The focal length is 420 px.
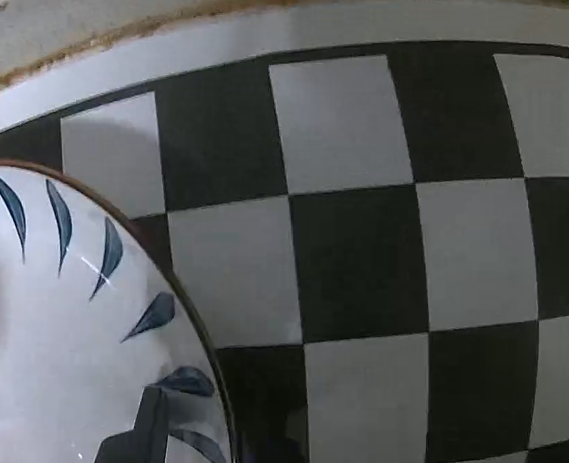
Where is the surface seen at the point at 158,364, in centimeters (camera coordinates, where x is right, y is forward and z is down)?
(-3.9, 12.3, 4.1)

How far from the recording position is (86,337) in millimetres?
129

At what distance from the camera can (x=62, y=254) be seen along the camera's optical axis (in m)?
0.127

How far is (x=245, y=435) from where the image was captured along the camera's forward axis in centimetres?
12.1

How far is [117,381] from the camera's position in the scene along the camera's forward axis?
0.415ft

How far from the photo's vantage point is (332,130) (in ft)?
0.400

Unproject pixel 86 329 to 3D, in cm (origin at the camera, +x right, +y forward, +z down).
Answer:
(-6.7, 12.9, 3.3)

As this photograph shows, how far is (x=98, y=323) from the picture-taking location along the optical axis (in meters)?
0.128

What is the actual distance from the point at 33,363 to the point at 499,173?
0.174 m

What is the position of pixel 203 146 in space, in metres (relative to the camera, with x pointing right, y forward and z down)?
(-0.024, 0.126, -0.026)

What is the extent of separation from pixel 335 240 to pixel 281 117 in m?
0.040

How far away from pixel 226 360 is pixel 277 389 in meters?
0.018

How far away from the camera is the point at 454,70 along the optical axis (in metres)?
0.121

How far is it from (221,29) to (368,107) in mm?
54

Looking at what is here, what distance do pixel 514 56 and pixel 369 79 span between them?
0.055m

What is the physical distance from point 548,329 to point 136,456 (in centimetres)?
12.5

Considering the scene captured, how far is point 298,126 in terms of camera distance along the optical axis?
0.404ft

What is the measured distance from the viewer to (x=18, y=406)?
0.435 ft
